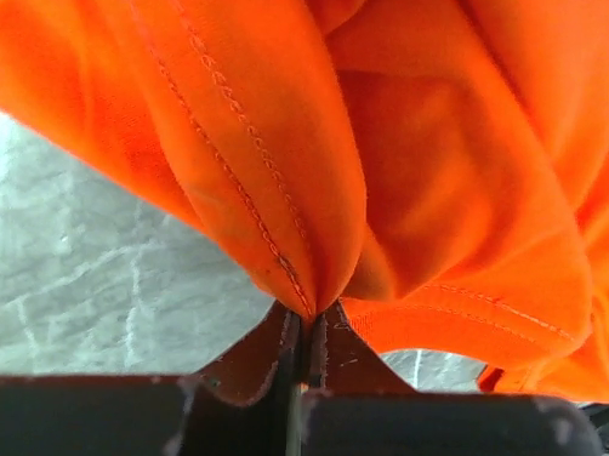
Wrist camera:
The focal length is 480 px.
nearest pick (the point at (373,238), the point at (516,73)) ... point at (516,73)
sensor-to-point at (280,365) distance (millimeters) ... 84
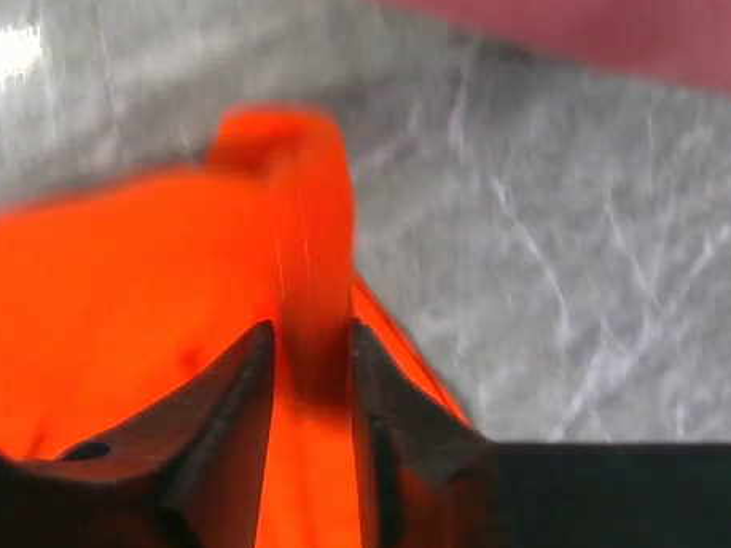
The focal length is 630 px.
nearest pick (the point at (648,109), the point at (676,37)) ... point at (676,37)
sensor-to-point at (677,534) distance (millimeters) ... 32
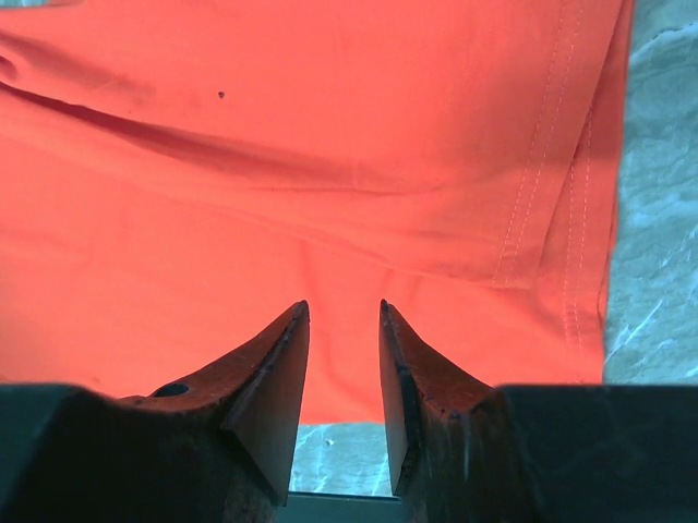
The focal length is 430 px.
nearest pick (the point at (112,90), the point at (641,146)) ... point at (641,146)
sensor-to-point at (14,241) distance (millimeters) ... 283
